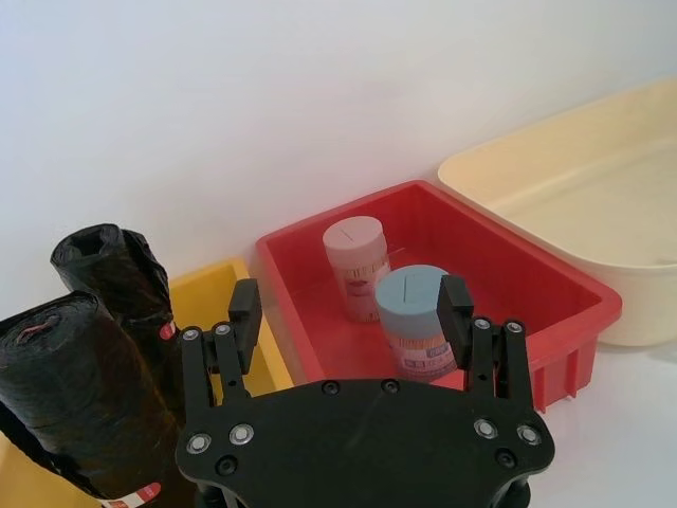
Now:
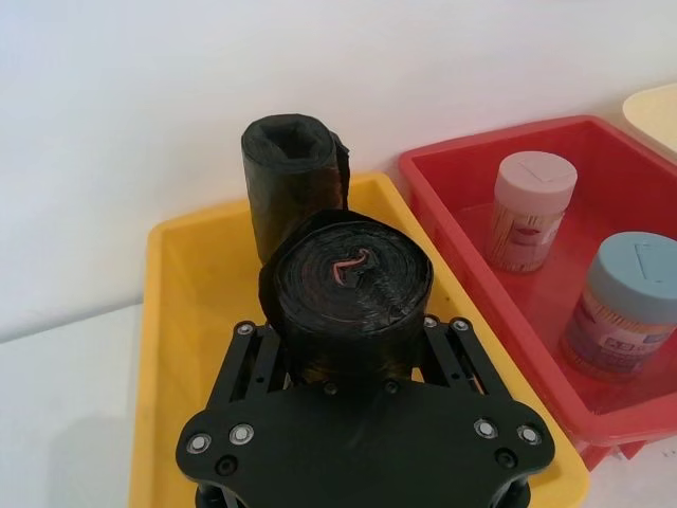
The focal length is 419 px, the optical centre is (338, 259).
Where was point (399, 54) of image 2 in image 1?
[229, 163]
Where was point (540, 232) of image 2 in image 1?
[367, 282]
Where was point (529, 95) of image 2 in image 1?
[360, 173]
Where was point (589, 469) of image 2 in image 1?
hidden
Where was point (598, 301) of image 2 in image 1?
[386, 329]
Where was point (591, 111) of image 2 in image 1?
[424, 176]
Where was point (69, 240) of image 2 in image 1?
out of view
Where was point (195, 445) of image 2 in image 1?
on the gripper
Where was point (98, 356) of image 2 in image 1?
out of view
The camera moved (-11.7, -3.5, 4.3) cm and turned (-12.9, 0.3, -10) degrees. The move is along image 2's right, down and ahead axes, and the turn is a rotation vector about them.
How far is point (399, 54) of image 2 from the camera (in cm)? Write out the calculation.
Same point in image 1: (229, 163)
Lens distortion: small
Without the rotation = (229, 163) rotated by (12.9, -0.3, 10) degrees = (246, 37)
Disparity in x = 246 - 399 = -153 px
Pixels from centre = 246 - 338 = -92 px
Depth = (focal length * move right - pixels from centre * move ahead) / disparity = (419 * (-11.7) - (-92) * 4.3) / (-153) = (-4902.3 - (-395.6)) / (-153) = -4506.7 / (-153) = 29.5 cm
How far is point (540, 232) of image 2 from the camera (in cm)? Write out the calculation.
Same point in image 1: (367, 282)
Lens distortion: small
Without the rotation = (367, 282) rotated by (12.9, -0.3, 10) degrees = (369, 192)
Disparity in x = 369 - 540 = -171 px
Pixels from centre = 369 - 338 = 31 px
Depth = (focal length * move right - pixels from centre * move ahead) / disparity = (419 * (-11.7) - 31 * 4.3) / (-171) = (-4902.3 - 133.3) / (-171) = -5035.6 / (-171) = 29.4 cm
